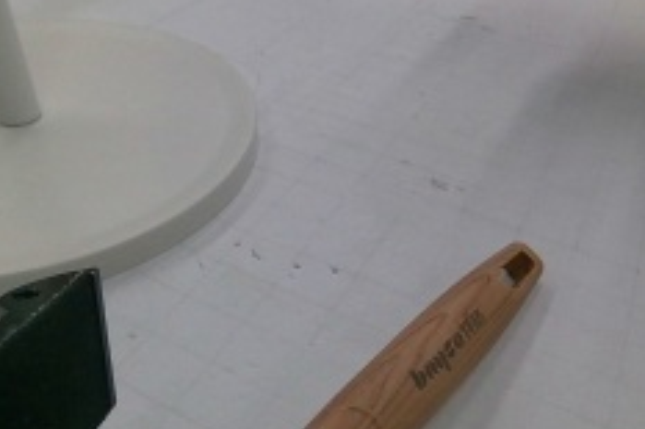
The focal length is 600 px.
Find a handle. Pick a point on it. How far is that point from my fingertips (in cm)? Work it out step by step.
Where the fingertips would meet: at (389, 303), depth ≈ 11.4 cm
Handle: at (400, 388), depth ≈ 16.4 cm
Forward = object depth - fingertip depth = 16.4 - 11.4 = 5.0 cm
Right of the fingertips ≈ 0.7 cm
Down from the fingertips ≈ 2.7 cm
Total distance = √(forward² + right² + down²) = √(5.0² + 0.7² + 2.7²) = 5.7 cm
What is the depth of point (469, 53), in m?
0.377
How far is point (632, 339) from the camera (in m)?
0.213
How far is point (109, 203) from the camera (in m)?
0.229
